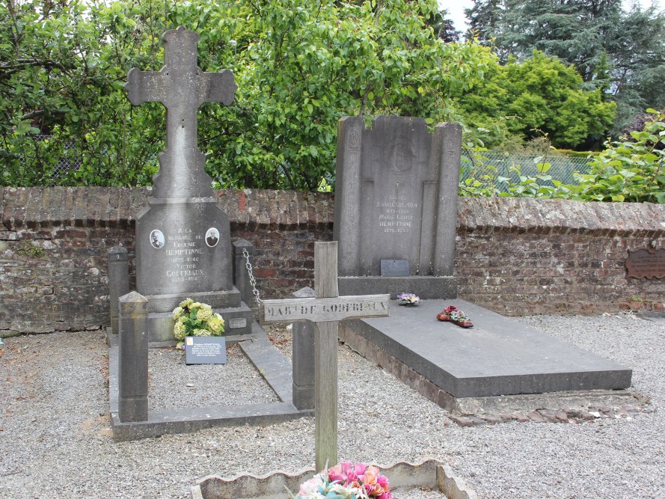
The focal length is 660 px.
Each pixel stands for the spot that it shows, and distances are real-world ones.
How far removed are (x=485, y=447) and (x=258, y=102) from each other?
18.4 ft

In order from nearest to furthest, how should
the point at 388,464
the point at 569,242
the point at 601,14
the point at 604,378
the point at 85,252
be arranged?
the point at 388,464
the point at 604,378
the point at 85,252
the point at 569,242
the point at 601,14

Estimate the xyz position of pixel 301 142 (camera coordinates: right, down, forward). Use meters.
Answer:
(-0.41, -1.41, 8.63)

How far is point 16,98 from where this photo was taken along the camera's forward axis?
25.5ft

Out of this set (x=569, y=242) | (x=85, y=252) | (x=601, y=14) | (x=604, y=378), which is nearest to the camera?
(x=604, y=378)

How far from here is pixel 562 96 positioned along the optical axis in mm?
27971

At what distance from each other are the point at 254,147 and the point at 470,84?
303cm

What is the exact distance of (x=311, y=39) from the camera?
321 inches

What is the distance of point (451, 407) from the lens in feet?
17.0

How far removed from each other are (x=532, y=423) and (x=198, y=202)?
161 inches

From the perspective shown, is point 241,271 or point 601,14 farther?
point 601,14

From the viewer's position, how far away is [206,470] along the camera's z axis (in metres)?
4.10

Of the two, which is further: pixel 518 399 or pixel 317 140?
pixel 317 140

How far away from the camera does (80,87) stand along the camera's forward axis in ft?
26.5

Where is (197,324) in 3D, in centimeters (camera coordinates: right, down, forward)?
(-139, 77, 674)

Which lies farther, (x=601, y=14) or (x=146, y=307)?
(x=601, y=14)

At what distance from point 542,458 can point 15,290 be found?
18.8 feet

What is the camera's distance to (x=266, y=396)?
17.7ft

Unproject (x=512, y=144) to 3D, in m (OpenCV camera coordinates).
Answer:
(6.10, -3.57, 22.31)

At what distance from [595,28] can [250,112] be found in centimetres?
2724

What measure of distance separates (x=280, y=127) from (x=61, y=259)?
3.17 meters

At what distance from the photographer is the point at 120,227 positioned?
748 cm

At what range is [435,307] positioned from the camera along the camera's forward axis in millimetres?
7524
